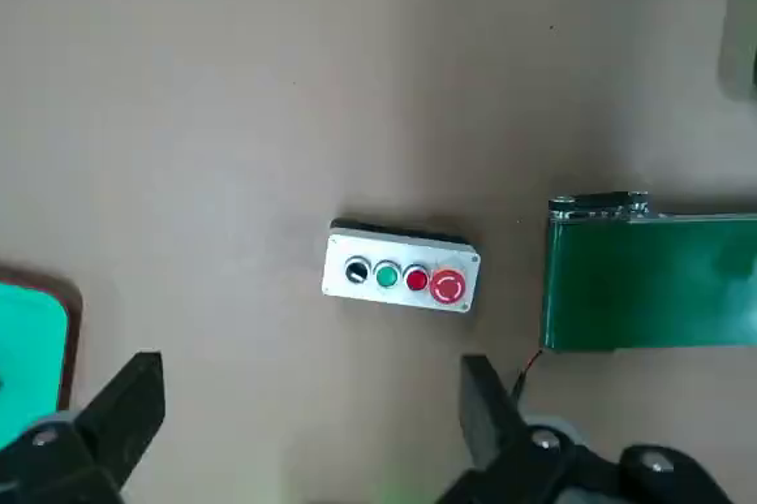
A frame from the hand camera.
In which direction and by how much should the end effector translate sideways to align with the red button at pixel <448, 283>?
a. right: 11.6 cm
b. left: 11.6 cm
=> a
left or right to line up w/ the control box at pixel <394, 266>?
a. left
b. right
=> b
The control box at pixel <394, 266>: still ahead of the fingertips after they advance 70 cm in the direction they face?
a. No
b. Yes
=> a
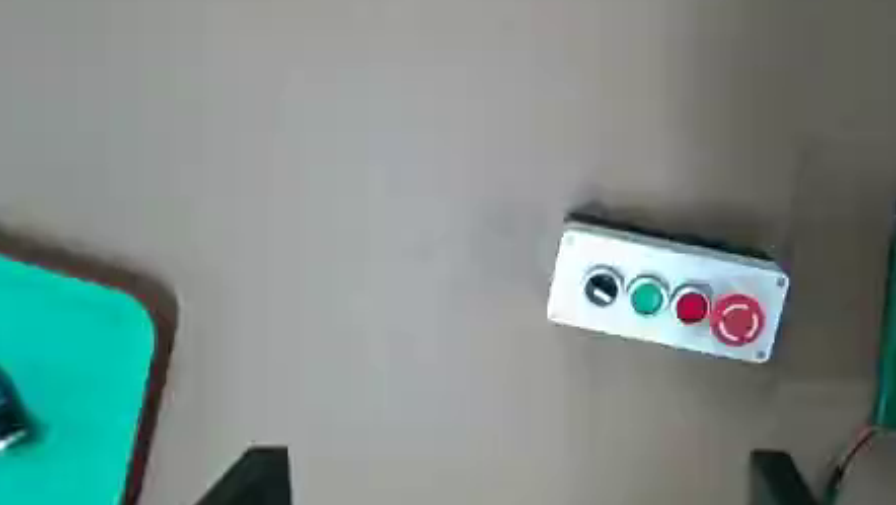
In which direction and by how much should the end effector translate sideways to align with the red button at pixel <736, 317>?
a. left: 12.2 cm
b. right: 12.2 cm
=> b
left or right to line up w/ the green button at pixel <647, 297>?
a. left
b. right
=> b
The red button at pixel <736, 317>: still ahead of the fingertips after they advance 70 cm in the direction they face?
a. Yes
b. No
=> b
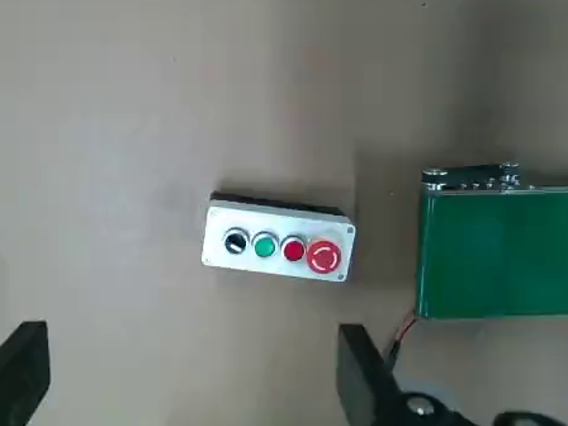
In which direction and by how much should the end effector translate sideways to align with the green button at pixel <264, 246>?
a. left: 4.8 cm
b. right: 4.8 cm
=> b
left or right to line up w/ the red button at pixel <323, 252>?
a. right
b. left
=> a
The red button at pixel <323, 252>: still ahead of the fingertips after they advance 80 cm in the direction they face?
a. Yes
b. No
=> b
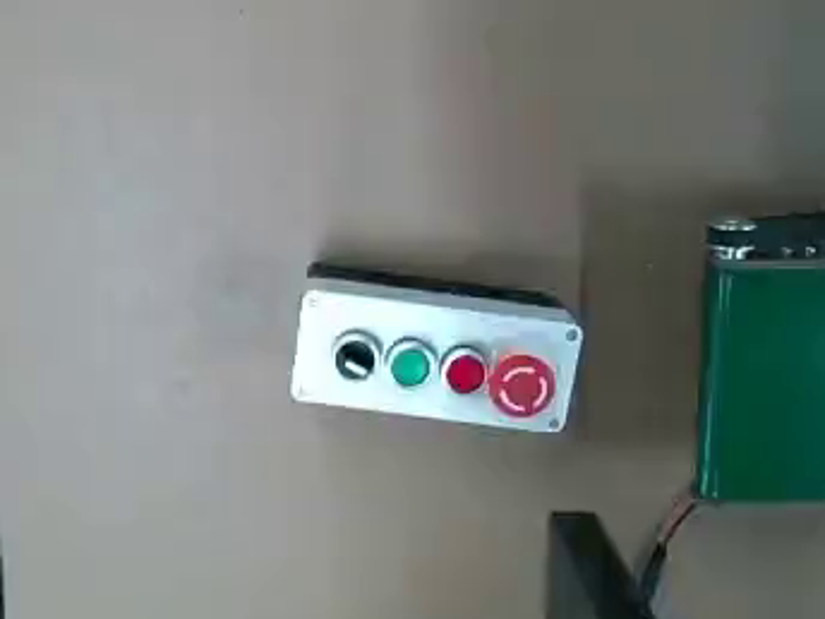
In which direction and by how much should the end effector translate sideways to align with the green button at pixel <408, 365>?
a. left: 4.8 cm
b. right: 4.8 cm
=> b
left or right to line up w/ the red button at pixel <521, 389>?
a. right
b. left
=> a
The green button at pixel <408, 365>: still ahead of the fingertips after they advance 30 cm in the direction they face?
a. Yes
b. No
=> a
